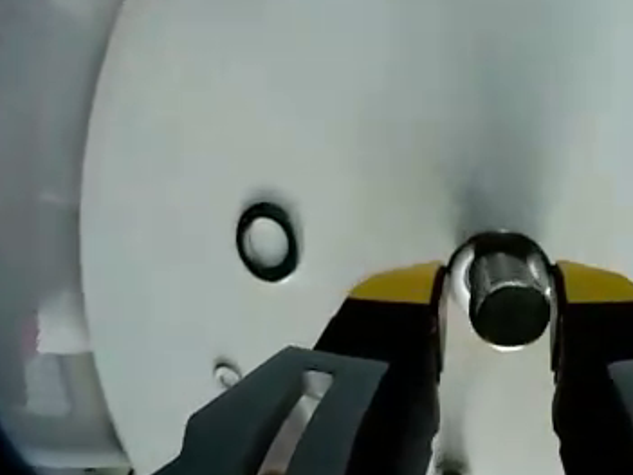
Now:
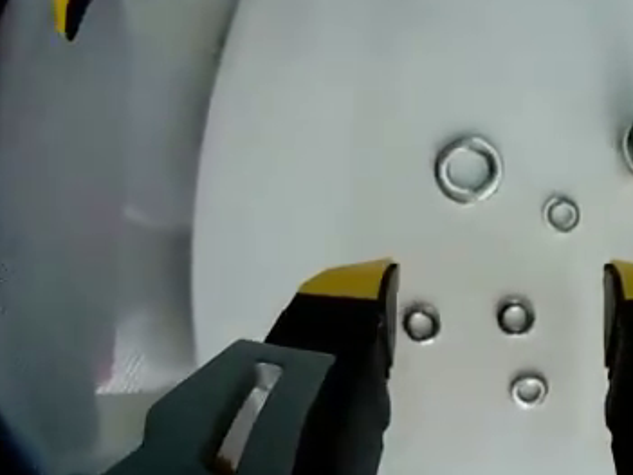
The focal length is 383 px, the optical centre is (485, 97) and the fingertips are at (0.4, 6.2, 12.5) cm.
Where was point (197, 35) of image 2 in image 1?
[90, 26]
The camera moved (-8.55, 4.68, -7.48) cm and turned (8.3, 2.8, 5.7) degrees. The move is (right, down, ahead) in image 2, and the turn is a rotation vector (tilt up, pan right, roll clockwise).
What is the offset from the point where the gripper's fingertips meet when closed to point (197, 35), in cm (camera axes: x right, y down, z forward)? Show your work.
Same point in image 1: (90, 26)
Lens distortion: too large to triangulate
Estimated depth: about 22.4 cm
Right of the camera: about -21.5 cm
Down from the camera: about -4.7 cm
From the fingertips = (right, down, depth) - fingertips = (-21.5, -4.7, 22.4) - (0.4, 6.2, 12.5) = (-21.9, -10.9, 9.9) cm
Would closing now pinch that exact spot? no
